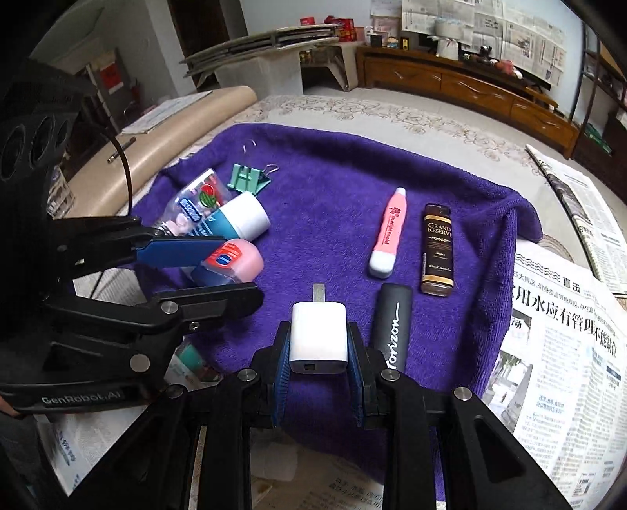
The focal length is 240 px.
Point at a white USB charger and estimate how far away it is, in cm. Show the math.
Pixel: (318, 340)
Opposite edges: (290, 329), (346, 329)
Span in the image = 346 - 290 = 56 px
Physical span ≈ 2.5 cm
Distance = focal length · physical span / span in the image = 240 · 2.5 / 56 = 10.7 cm
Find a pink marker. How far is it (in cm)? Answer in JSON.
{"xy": [384, 252], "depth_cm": 15.2}
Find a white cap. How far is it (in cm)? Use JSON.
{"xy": [245, 213], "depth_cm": 16.2}
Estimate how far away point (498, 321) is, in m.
0.098
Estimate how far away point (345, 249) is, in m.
0.171
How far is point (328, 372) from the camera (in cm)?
10.7
